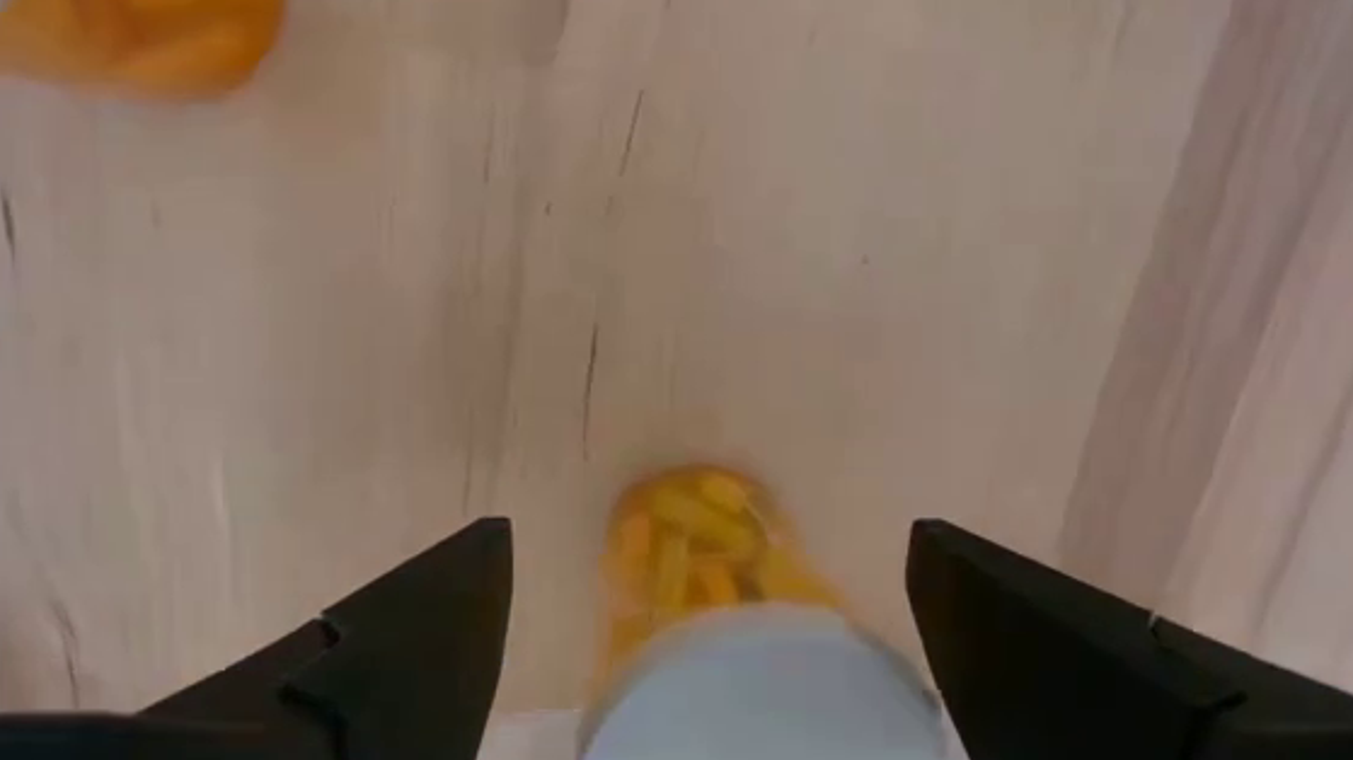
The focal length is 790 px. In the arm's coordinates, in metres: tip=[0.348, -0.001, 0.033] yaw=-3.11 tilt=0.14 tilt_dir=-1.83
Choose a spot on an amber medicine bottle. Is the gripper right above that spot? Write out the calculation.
Amber medicine bottle: at (739, 664)
Spot straight below the gripper: (725, 547)
Error right in the image ≈ -0.002 m
Error up in the image ≈ -0.001 m
Image right, in the arm's axes = (cos(yaw), sin(yaw)) = (cos(-3.11), sin(-3.11)) = (-1.000, -0.032)
Image up, in the arm's axes = (-sin(yaw), cos(yaw)) = (0.032, -1.000)
Move = error right × image right + error up × image up = -0.002 × (-1.000, -0.032) + (-0.001) × (0.032, -1.000) = (0.002, 0.001) m
Target = tip + move = (0.348, -0.001) + (0.002, 0.001) = (0.350, 0.000) m
Length of the move = √(0.002² + 0.001²) = 0.002 m
Lined up (within 0.02 m)? 0.002 < 0.02, so yes
